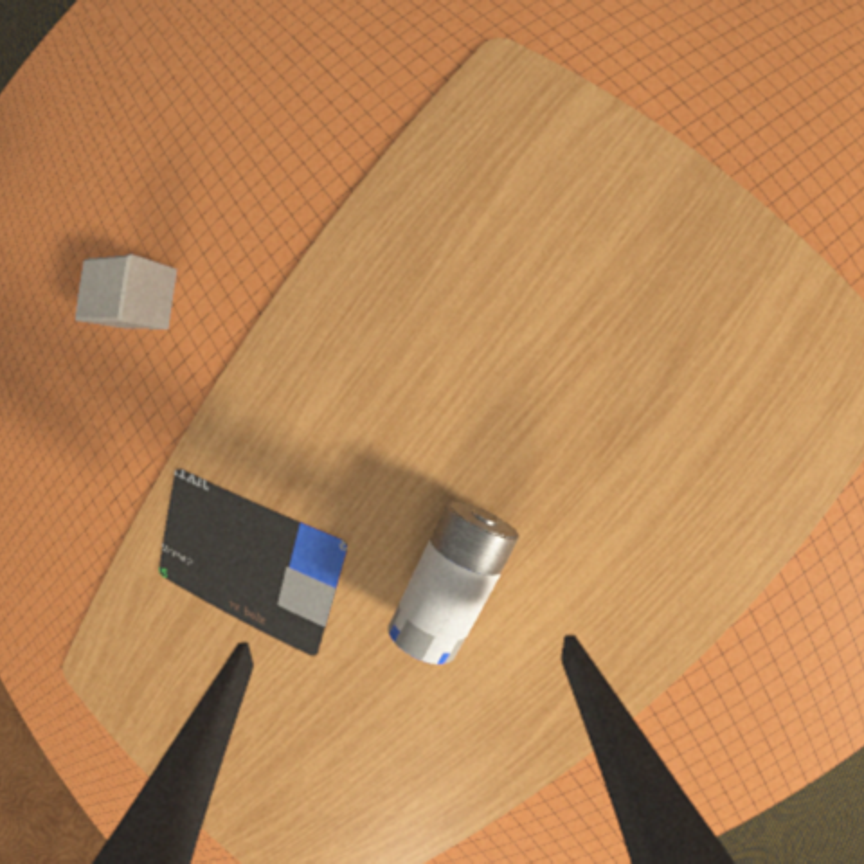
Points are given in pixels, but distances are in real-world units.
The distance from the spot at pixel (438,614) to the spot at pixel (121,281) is 17.3 centimeters.
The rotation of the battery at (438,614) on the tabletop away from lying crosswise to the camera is 65°.
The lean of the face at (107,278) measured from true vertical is 90°.
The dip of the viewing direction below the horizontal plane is 77°.
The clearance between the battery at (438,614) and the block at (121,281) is 14.4 centimeters.
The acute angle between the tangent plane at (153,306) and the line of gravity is 0°.
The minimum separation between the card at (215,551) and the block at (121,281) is 6.2 centimeters.
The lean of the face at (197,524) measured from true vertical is 90°.
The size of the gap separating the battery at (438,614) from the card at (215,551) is 2.8 centimeters.
